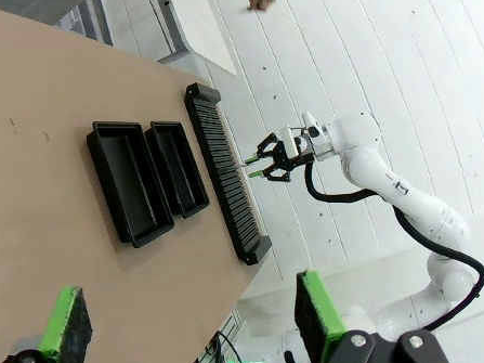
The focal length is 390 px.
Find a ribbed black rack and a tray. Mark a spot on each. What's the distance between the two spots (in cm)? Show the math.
Ribbed black rack: pixel (201, 99), depth ≈ 102.4 cm
Tray: pixel (132, 189), depth ≈ 62.9 cm
Difference in the image plane ≈ 24.1 cm
Depth difference = 102.4 − 62.9 = 39.5 cm
Straight-line distance = √(difference in the image plane² + depth difference²) = √(24.1² + 39.5²) = 46.3 cm
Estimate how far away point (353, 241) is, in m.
1.994
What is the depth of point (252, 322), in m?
2.217
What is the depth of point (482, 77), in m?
1.691
